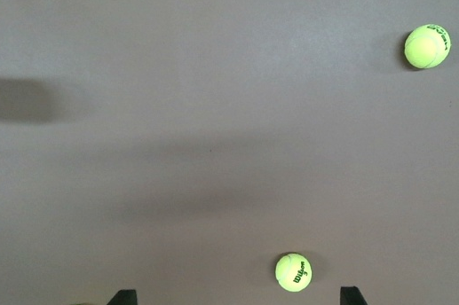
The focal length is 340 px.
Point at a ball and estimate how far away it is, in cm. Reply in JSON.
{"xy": [429, 43], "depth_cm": 51.8}
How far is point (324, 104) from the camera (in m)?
0.60
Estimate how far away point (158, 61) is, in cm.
59.0
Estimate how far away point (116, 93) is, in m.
0.60
